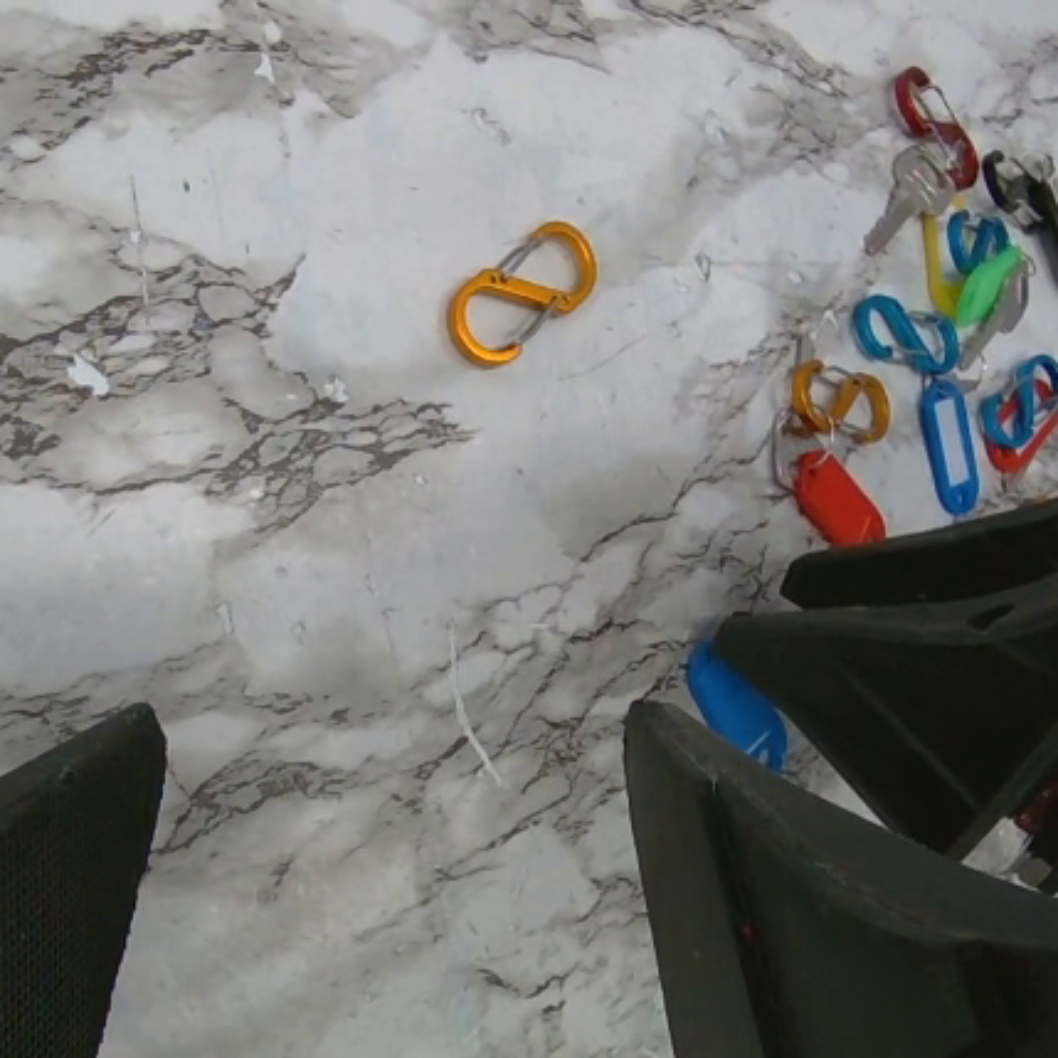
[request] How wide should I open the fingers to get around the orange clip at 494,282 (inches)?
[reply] 0.7 in
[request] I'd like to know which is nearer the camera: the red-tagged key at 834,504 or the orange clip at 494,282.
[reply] the orange clip
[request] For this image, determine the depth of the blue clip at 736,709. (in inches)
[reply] 10.9 in
